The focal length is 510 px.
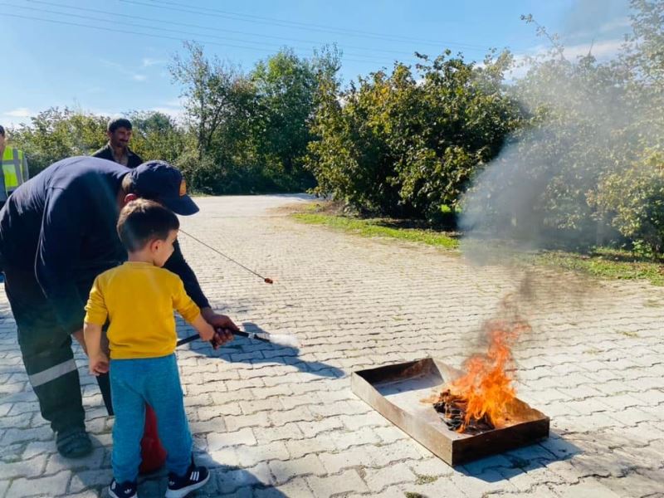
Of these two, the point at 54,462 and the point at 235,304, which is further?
the point at 235,304

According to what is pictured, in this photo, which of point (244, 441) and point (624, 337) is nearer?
point (244, 441)

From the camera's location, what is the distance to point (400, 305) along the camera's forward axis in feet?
20.8

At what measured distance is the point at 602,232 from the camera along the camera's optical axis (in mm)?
9859

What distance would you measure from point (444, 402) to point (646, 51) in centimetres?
601

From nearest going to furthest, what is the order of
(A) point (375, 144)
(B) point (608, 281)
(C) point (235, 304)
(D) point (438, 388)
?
(D) point (438, 388) < (C) point (235, 304) < (B) point (608, 281) < (A) point (375, 144)

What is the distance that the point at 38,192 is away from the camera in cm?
261

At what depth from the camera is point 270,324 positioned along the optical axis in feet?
18.2

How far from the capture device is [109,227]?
8.68ft

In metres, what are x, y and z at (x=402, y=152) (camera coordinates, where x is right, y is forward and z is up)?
(1.88, 13.69, 2.59)

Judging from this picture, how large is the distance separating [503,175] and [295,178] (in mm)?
24749

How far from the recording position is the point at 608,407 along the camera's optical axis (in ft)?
11.6

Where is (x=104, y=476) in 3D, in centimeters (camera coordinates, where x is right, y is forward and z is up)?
(-118, 267, -118)

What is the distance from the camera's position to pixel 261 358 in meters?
4.49

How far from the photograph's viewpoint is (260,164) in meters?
34.8

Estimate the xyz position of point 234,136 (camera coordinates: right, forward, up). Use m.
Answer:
(-6.49, 34.09, 7.49)

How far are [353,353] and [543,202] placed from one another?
6.98 metres

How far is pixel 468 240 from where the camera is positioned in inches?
464

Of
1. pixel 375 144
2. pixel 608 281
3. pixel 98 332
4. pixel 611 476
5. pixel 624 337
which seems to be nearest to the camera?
pixel 98 332

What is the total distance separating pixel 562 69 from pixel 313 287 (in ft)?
19.7

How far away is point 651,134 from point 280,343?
758 centimetres

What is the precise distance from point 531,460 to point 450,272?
5644mm

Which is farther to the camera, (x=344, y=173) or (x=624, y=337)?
(x=344, y=173)
